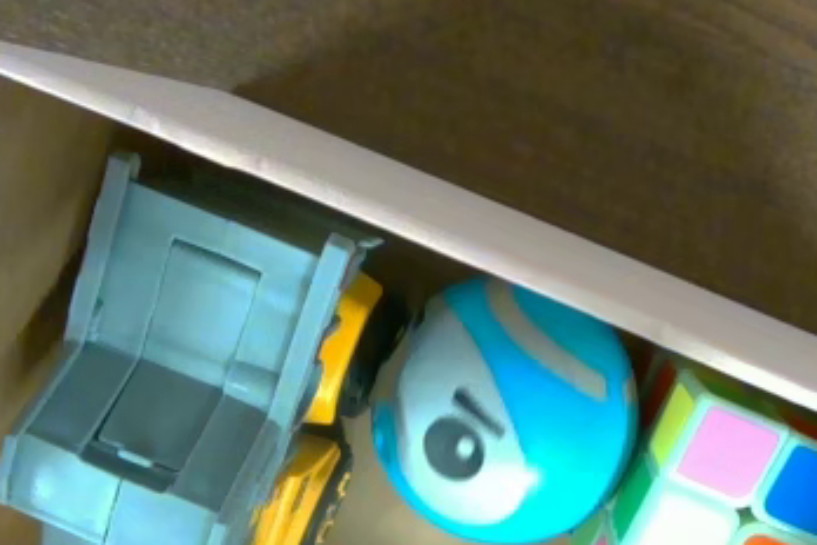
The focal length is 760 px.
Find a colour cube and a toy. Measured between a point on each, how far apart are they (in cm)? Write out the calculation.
Colour cube: pixel (752, 487), depth ≈ 14.7 cm
Toy: pixel (505, 416), depth ≈ 15.0 cm
Difference in the image plane ≈ 4.9 cm
Depth difference = 15.0 - 14.7 = 0.3 cm
Total distance = √(difference in the image plane² + depth difference²) = √(4.9² + 0.3²) = 4.9 cm
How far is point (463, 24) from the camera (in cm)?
18.8
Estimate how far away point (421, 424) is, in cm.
15.5
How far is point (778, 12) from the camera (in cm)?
18.1
